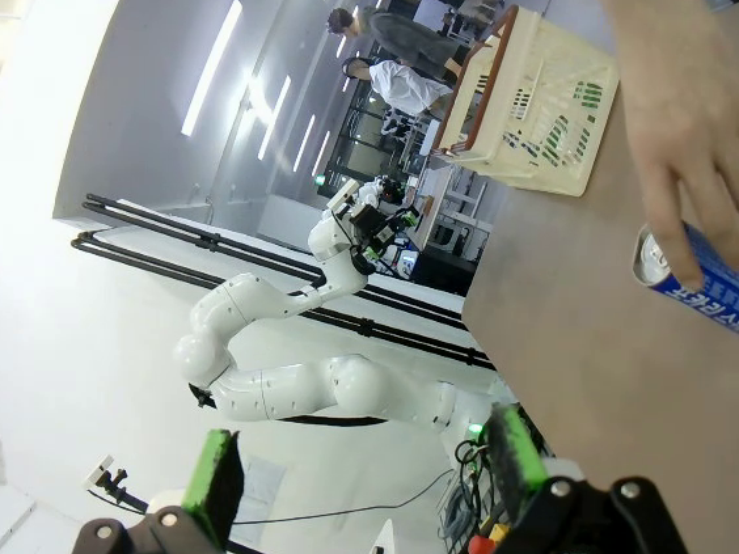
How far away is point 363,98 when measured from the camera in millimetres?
5717

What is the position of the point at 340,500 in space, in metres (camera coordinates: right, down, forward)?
(-0.144, 1.084, 2.108)

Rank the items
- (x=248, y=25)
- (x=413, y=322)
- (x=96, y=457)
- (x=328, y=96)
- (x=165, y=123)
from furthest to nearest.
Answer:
(x=328, y=96), (x=248, y=25), (x=165, y=123), (x=96, y=457), (x=413, y=322)

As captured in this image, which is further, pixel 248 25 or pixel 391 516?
pixel 248 25

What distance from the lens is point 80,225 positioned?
1812 mm

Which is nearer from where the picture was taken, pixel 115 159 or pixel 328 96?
pixel 115 159

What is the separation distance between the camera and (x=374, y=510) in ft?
7.028

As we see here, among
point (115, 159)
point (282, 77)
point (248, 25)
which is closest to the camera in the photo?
point (115, 159)

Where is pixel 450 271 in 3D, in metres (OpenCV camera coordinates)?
(0.580, -0.039, 3.365)

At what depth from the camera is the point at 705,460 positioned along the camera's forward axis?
29.5 centimetres

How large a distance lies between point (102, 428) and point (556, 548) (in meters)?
2.389

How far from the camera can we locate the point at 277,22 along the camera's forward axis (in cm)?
368.0

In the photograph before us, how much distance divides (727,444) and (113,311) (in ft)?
6.887

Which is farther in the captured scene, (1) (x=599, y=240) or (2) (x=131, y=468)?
(2) (x=131, y=468)

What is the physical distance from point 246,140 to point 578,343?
4.057 metres

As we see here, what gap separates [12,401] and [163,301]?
3.767 ft

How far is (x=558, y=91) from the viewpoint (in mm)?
651

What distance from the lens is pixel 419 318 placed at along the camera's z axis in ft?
5.606

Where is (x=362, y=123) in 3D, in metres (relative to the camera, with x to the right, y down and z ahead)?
(-0.091, -1.945, 5.776)

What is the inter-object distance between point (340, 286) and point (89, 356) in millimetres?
1518

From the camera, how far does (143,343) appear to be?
1876 mm

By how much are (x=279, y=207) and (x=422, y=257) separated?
2.598 meters

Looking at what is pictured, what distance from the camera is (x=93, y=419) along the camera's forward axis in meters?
1.940
